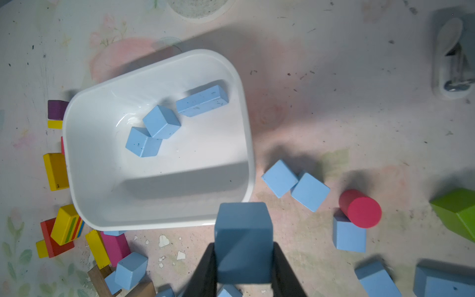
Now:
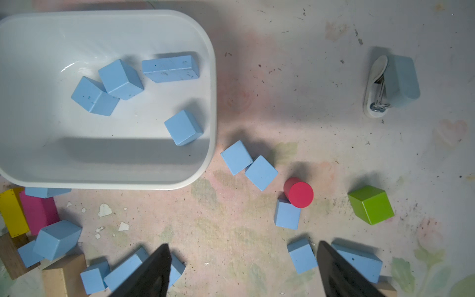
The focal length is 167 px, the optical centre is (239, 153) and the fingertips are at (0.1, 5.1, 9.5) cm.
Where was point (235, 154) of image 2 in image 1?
[278, 175]
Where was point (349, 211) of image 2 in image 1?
[437, 224]
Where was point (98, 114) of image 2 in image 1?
[147, 156]
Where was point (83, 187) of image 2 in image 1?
[145, 228]
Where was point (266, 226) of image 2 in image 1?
[324, 249]
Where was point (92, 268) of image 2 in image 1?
[160, 295]
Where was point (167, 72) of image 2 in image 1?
[199, 106]
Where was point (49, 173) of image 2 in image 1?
[117, 214]
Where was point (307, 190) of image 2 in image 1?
[373, 207]
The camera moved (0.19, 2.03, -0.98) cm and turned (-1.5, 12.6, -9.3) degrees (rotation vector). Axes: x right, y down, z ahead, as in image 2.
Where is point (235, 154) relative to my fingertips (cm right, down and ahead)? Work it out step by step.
Same point in image 1: (278, 175)
Lens distortion: small, but non-square pixels can throw off triangulation
Depth ≈ 19.9 cm
Right of the camera = (x - centre x) × depth / focal length = (235 - 239) × 19.9 / 167 = -0.5 cm
Down from the camera = (y - centre y) × depth / focal length = (154 - 153) × 19.9 / 167 = 0.1 cm
Offset = (right, down, depth) - fingertips = (-0.5, 0.1, 19.9) - (0.1, 5.1, 9.5) = (-0.6, -5.0, 10.4) cm
Between the fingers? no
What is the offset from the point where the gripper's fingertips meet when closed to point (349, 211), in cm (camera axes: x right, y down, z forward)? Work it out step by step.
Same point in image 1: (437, 224)
Lens distortion: small
Corrected for the turn = (437, 224) rotated by (1.5, -12.6, 9.3) degrees = (355, 229)
Parallax in y = 229 - 211 = 18 px
Pixels from centre = 229 - 153 = 76 px
Depth = (focal length × move down - pixels from centre × move ahead) / parallax = (167 × 2.03 - 76 × (-0.98)) / 18 = (339.01 - (-74.48)) / 18 = 413.49 / 18 = 23.0 cm
Right of the camera ≈ 15.1 cm
Down from the camera ≈ 7.4 cm
Offset = (right, down, depth) - fingertips = (15.1, 7.4, 23.0) - (0.1, 5.1, 9.5) = (15.0, 2.3, 13.5) cm
Between the fingers? no
